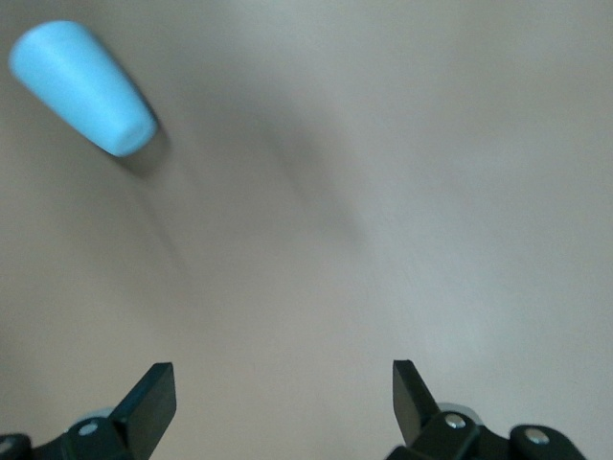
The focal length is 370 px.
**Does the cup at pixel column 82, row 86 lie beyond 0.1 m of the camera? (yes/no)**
yes

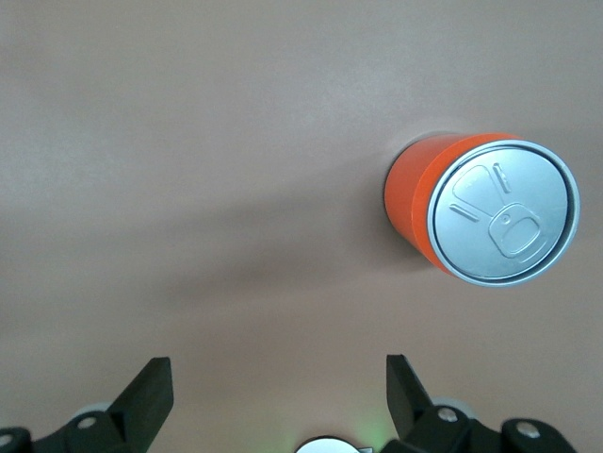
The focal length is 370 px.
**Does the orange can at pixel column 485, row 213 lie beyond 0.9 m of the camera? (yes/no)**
no

